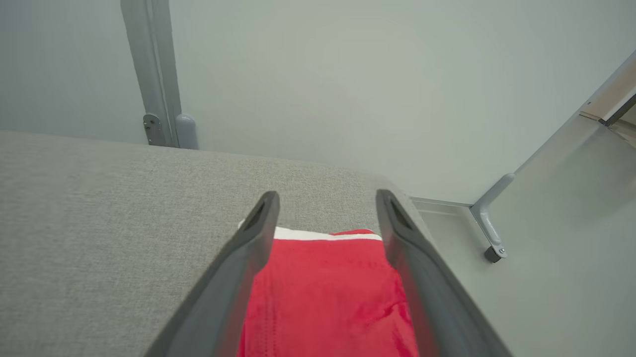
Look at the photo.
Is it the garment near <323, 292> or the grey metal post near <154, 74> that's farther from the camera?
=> Farther: the grey metal post
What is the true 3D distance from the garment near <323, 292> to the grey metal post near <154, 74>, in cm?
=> About 53.8 cm apart.
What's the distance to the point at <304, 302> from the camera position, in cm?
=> Around 17.3 cm.
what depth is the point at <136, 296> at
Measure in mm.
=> Depth: 175 mm.
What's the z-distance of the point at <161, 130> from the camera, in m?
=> It's roughly 0.570 m from the lens.
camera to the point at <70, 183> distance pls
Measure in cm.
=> It's about 22.6 cm away.
